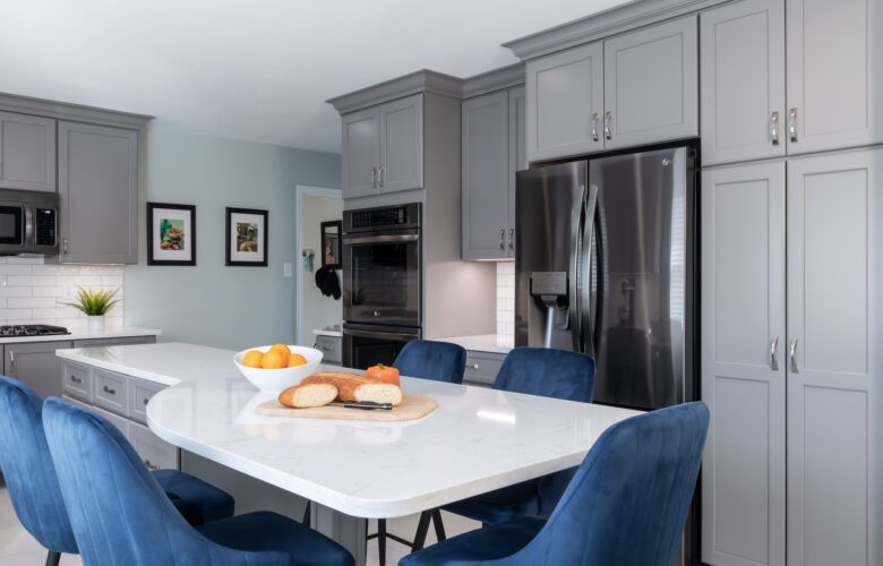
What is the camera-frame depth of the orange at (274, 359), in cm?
201.0
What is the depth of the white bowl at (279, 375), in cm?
200.8
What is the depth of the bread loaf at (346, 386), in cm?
175.6
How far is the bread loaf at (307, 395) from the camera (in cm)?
172.9
